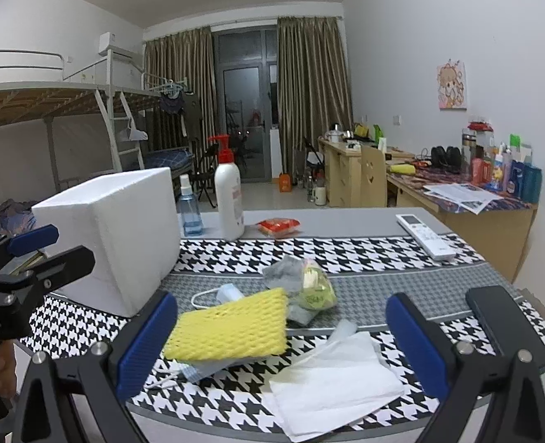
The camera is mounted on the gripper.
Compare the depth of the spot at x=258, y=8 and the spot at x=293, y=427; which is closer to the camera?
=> The spot at x=293, y=427 sits closer.
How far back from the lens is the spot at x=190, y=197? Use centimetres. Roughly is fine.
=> 50 centimetres from the camera.
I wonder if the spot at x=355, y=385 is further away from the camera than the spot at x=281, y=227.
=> No
